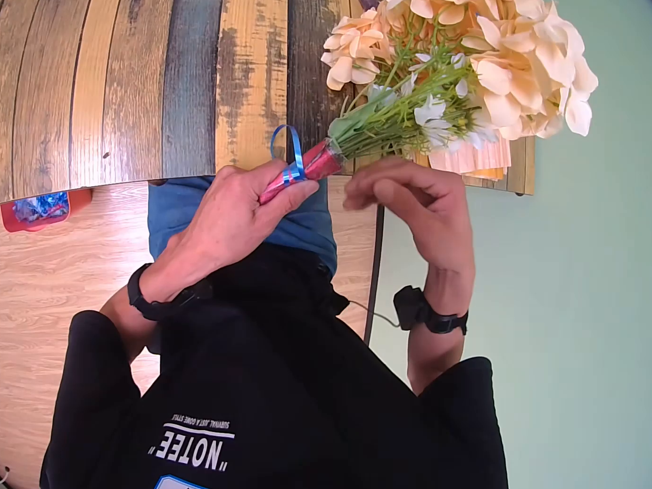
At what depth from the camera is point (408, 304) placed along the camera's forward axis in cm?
34.7

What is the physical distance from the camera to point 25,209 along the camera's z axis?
0.553 m

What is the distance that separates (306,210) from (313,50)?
12.85 inches

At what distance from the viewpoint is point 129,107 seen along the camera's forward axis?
22.5cm

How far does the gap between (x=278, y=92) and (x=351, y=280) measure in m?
1.095

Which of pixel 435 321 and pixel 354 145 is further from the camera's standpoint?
pixel 435 321

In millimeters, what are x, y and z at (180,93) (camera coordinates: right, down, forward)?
(-145, -160, 246)

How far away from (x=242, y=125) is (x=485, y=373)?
40.7 cm

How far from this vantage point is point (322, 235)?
561 mm

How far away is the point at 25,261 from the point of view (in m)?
0.646

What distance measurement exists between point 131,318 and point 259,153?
9.06 inches

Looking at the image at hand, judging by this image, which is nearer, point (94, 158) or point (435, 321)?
point (94, 158)

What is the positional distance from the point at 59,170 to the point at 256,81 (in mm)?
238

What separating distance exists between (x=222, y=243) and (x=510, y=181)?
1.907 ft

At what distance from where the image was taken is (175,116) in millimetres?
251

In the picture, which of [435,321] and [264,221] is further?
[435,321]

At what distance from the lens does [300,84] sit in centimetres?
30.0

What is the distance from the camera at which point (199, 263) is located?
9.45 inches

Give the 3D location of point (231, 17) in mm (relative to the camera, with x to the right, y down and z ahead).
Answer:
(-94, -261, 244)

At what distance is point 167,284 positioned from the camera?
9.52 inches

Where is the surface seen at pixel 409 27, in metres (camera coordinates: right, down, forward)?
(0.092, -0.214, 0.223)
